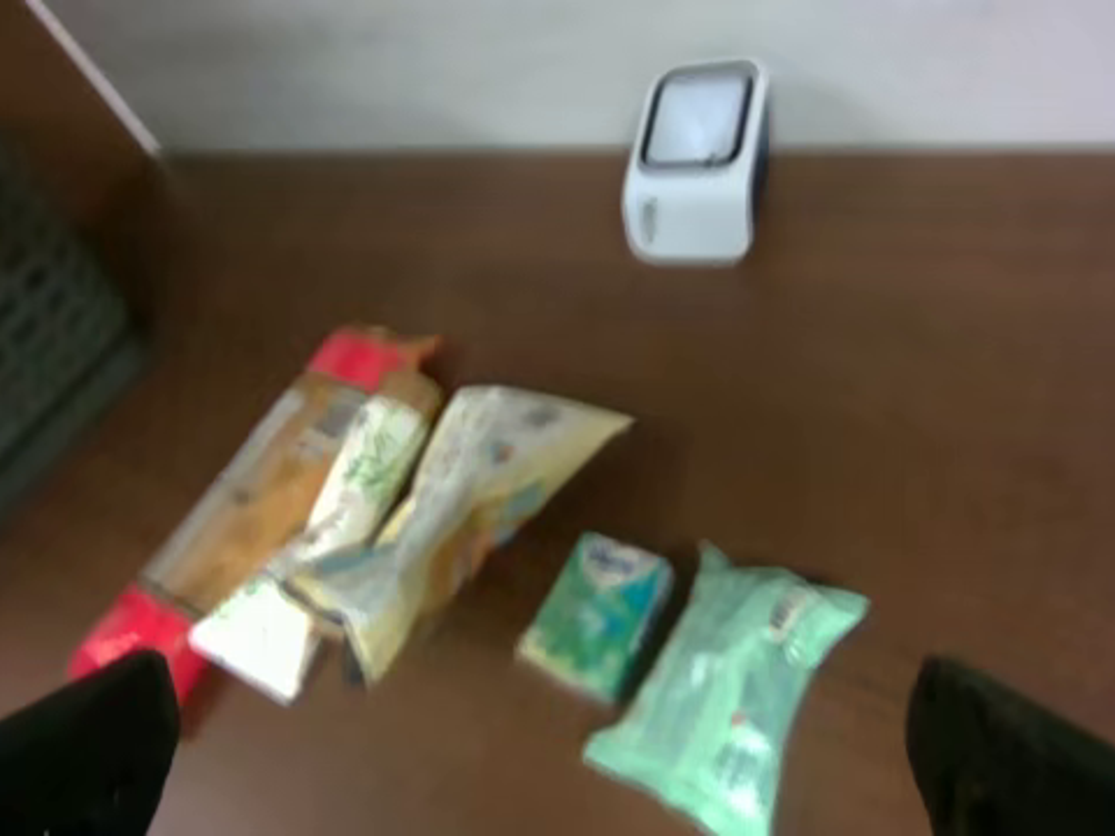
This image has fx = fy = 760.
Towing the wipes pack and the scanner away from the lens together, is the wipes pack the trailing one? -> yes
Poking the wipes pack so it moves toward the image's vertical centre line: left or right side? -> right
Taking the top-left corner as the origin, which would have the minimum y pixel coordinate, the scanner or the wipes pack? -> the scanner
Would `dist(the scanner) > dist(the wipes pack)` evaluate to true, with dist measured from the camera? -> yes
If you spun the picture half a turn, which of the wipes pack or the scanner would sit higher in the frame? -> the wipes pack
